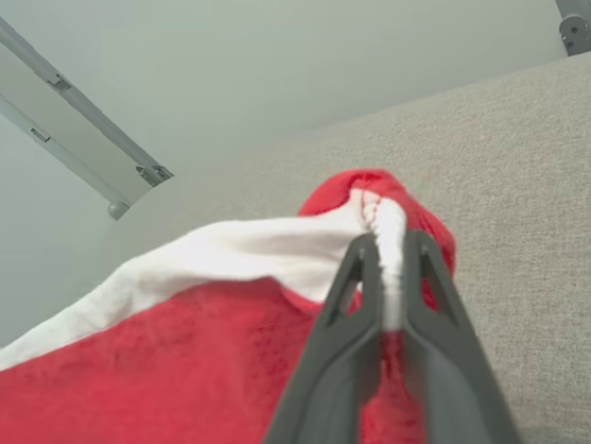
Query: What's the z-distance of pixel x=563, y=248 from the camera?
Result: Approximately 0.247 metres
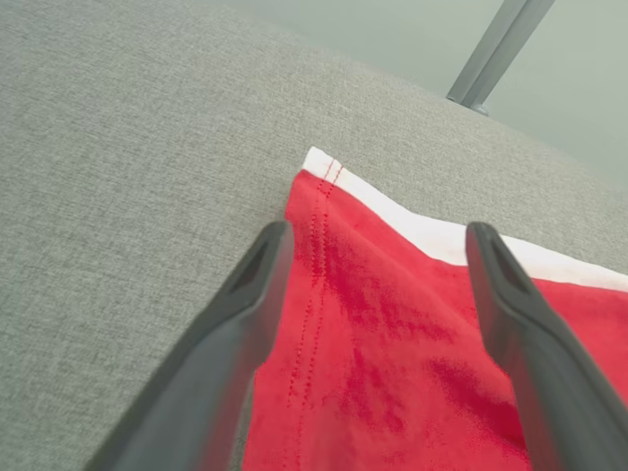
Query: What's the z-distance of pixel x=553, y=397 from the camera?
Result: Approximately 0.064 metres
